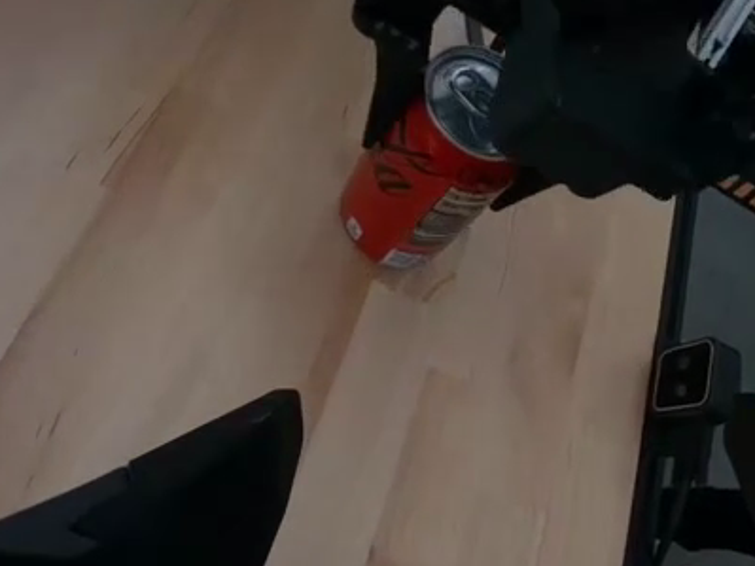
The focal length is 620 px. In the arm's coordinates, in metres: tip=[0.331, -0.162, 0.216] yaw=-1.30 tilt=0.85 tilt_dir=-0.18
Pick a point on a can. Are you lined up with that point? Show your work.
Can: at (432, 175)
Where the gripper would land if lowered straight down: (281, 515)
Offset right in the picture ≈ 0.027 m
Offset up in the picture ≈ 0.131 m
Picture right, in the arm's axes = (cos(yaw), sin(yaw)) = (cos(-1.30), sin(-1.30)) = (0.267, -0.964)
Picture up, in the arm's axes = (-sin(yaw), cos(yaw)) = (0.964, 0.267)
Move = offset right × picture right + offset up × picture up = 0.027 × (0.267, -0.964) + 0.131 × (0.964, 0.267) = (0.133, 0.009) m
Goal = tip + move = (0.331, -0.162) + (0.133, 0.009) = (0.464, -0.153) m
Length of the move = √(0.133² + 0.009²) = 0.133 m
Lined up (within 0.02 m)? 0.133 ≥ 0.02, so no
